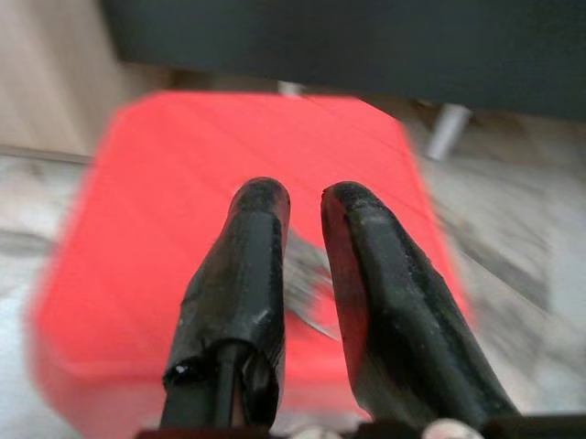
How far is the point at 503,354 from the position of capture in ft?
2.188

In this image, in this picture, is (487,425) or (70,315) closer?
(487,425)

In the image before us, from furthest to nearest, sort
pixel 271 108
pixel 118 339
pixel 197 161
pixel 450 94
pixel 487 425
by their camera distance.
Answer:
pixel 450 94 > pixel 271 108 > pixel 197 161 > pixel 118 339 > pixel 487 425

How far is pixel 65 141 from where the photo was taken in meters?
0.779

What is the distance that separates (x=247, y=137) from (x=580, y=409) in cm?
71.3

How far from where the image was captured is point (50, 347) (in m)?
0.207

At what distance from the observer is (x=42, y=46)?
604 millimetres

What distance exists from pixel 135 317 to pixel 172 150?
14.8 centimetres

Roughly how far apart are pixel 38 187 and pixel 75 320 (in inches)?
31.76

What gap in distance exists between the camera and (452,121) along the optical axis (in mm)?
881

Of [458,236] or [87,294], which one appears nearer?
[87,294]

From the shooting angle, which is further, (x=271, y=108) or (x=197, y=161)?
(x=271, y=108)

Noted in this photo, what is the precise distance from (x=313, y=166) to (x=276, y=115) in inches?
2.94

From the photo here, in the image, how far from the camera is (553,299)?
74.8 centimetres

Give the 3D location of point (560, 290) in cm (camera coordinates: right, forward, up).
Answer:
(56.0, 76.2, -16.8)

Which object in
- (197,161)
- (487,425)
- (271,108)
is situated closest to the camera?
(487,425)

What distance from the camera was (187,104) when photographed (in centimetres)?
34.8

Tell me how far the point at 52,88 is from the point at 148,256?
2.004ft

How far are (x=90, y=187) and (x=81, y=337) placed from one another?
0.389 ft

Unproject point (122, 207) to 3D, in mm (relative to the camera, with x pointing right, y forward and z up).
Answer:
(-122, 263, 2)

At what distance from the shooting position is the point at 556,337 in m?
0.695

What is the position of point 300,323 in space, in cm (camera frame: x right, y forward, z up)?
(0.5, 20.7, -6.4)

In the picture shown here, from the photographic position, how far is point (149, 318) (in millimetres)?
209
